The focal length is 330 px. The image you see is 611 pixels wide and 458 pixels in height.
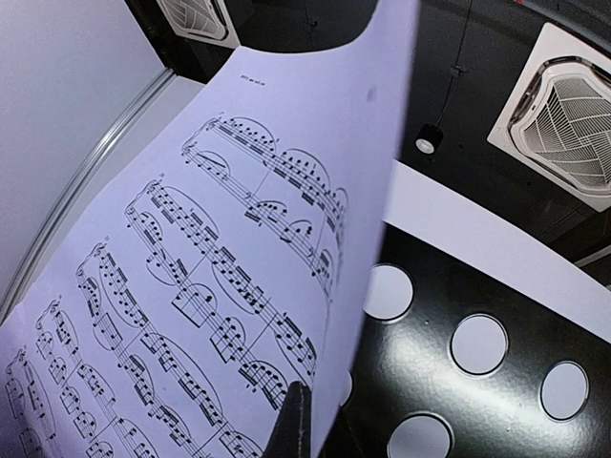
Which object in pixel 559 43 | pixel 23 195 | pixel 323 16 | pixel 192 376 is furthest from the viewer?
pixel 323 16

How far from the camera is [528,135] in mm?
1508

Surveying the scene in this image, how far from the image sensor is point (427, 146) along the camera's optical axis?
2084mm

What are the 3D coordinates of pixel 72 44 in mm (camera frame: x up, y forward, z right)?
(364, 458, -468)

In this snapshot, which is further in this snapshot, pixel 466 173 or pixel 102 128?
pixel 466 173

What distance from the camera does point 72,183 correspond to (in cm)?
62.1

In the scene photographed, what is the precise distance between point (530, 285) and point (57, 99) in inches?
36.85

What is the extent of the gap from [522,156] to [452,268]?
69.00 inches

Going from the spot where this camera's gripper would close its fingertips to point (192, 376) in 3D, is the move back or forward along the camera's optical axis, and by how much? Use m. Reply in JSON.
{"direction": "forward", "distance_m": 0.020}

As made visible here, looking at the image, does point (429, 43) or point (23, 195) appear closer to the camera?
point (23, 195)

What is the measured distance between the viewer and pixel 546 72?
3.647 feet

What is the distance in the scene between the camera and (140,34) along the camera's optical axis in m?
0.587

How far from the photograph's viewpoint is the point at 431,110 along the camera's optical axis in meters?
2.858

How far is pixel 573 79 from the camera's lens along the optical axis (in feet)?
3.371

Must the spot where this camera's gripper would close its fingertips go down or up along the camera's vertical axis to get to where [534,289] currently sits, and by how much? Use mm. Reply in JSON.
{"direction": "down", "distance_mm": 46}

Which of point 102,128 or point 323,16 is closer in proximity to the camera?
point 102,128

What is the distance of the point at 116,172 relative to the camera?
0.638 m

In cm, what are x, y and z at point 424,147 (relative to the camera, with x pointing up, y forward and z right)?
(55.2, 210.5, 80.9)

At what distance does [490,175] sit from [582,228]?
3.866 ft

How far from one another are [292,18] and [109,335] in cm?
330.9

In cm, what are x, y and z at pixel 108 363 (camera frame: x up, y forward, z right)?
(-6.3, 12.2, -9.2)

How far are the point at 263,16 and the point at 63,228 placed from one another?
2744 mm

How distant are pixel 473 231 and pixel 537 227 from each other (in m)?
3.134

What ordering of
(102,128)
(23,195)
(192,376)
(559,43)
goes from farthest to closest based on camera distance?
(559,43) → (102,128) → (23,195) → (192,376)

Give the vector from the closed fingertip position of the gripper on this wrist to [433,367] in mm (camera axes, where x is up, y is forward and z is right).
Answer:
(-135, 292, 168)

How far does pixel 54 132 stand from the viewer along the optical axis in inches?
20.76

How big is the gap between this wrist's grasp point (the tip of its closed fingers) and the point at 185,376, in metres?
0.054
